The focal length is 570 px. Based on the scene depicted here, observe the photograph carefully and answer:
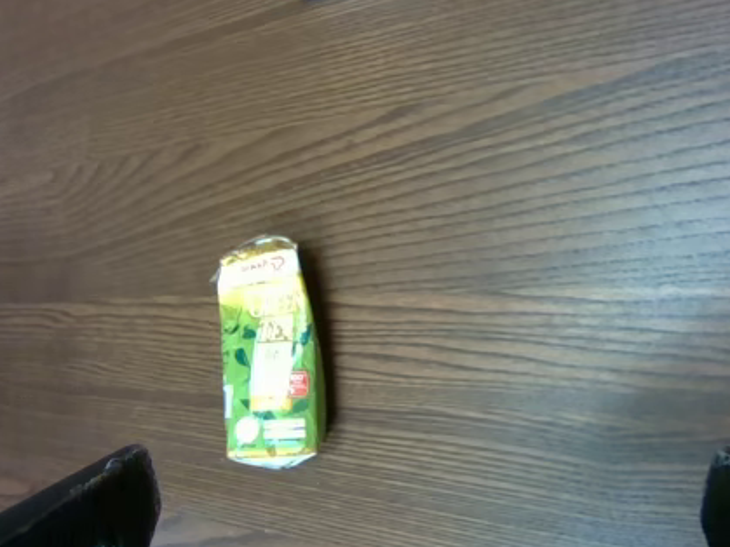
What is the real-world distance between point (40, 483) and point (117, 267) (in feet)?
0.683

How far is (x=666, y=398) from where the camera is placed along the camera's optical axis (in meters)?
0.271

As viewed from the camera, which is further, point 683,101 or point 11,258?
point 11,258

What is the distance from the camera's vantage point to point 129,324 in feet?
1.578

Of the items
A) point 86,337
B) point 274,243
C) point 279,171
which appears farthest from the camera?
point 86,337

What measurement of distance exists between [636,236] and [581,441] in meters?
0.113

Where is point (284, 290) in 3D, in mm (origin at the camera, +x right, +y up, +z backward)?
(-48, -10, -357)

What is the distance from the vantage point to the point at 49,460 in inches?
20.63

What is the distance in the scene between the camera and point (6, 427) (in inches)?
22.05

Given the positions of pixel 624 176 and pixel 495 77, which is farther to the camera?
pixel 495 77

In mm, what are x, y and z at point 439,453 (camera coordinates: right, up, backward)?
(45, -107, -333)

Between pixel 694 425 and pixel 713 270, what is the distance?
0.078 metres

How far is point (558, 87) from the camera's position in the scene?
30.9 cm

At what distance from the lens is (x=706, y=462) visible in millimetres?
259

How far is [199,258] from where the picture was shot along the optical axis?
0.445 metres

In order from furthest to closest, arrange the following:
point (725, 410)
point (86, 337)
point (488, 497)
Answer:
point (86, 337)
point (488, 497)
point (725, 410)

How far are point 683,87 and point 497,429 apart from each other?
21.0 cm

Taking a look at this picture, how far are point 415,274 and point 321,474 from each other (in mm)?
147

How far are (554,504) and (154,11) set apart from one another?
48.5cm

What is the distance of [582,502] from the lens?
28.9cm

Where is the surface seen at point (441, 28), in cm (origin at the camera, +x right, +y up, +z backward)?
(4.9, 15.4, -35.1)

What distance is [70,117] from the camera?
0.542 meters

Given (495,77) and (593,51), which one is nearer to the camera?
(593,51)
